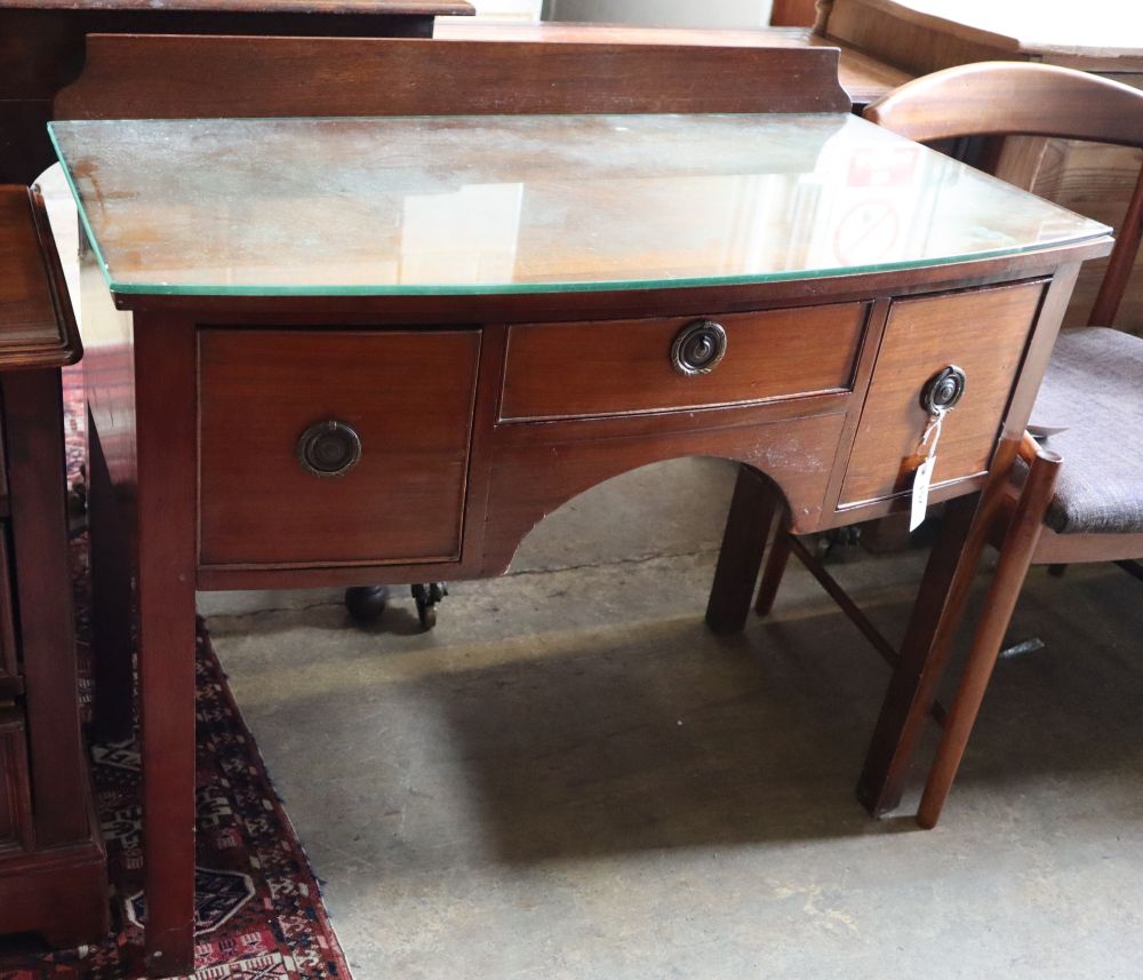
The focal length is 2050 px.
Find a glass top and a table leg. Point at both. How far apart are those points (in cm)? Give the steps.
Glass top: pixel (522, 202), depth ~ 206.8 cm
Table leg: pixel (167, 630), depth ~ 198.8 cm
Gap in the image plane ~ 54.5 cm
Depth gap = 206.8 - 198.8 = 8.0 cm
Straight-line distance = sqrt(gap in the image plane**2 + depth gap**2) = sqrt(54.5**2 + 8.0**2) = 55.1 cm
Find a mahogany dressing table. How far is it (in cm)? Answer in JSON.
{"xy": [516, 326], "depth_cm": 194.3}
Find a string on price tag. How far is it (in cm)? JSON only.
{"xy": [926, 468], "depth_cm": 225.8}
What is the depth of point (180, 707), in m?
2.039
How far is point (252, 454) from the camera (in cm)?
192.5
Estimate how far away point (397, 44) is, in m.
2.243
